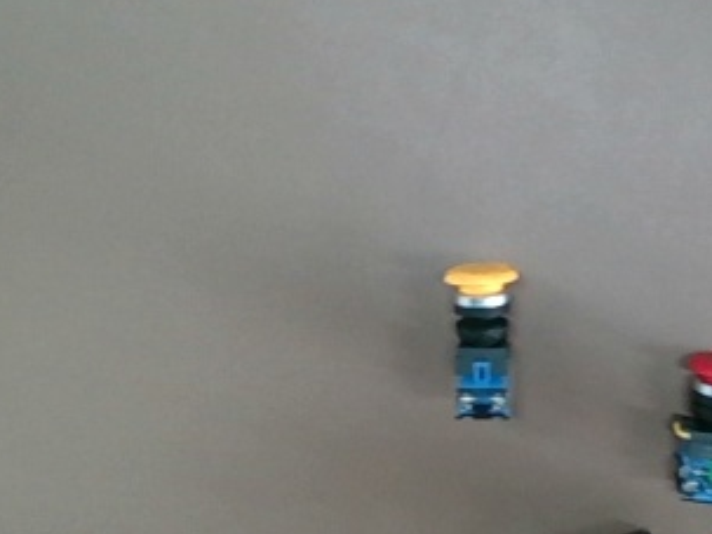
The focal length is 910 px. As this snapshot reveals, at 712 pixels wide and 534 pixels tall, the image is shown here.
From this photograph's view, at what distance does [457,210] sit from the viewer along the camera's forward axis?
1.646 ft

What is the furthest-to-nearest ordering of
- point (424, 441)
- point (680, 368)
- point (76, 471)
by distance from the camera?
point (76, 471) → point (424, 441) → point (680, 368)

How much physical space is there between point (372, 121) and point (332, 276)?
0.089 meters

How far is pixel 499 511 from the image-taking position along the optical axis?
514 millimetres

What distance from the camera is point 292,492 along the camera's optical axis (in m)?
0.537

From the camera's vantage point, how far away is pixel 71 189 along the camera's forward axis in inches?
21.43

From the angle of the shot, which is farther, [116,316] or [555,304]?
[116,316]

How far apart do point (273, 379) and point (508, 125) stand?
0.641 ft

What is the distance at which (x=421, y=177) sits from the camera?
0.504 m

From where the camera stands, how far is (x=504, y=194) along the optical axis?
49.6 centimetres

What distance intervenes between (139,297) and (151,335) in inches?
0.88

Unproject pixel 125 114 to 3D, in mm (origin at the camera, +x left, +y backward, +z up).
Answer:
(126, -534, 85)

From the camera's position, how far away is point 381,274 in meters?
0.514

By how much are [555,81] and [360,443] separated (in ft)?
0.758

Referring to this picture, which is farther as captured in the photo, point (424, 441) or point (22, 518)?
point (22, 518)

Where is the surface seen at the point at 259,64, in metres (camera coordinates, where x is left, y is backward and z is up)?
(0.051, -0.516, 0.111)

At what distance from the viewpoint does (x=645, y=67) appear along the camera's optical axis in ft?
1.554

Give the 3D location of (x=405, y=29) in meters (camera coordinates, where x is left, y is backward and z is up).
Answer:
(-0.028, -0.497, 0.129)

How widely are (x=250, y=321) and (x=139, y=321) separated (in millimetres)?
64

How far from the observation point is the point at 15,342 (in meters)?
0.561

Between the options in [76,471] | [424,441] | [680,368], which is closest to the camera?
[680,368]

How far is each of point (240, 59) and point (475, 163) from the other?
0.141m
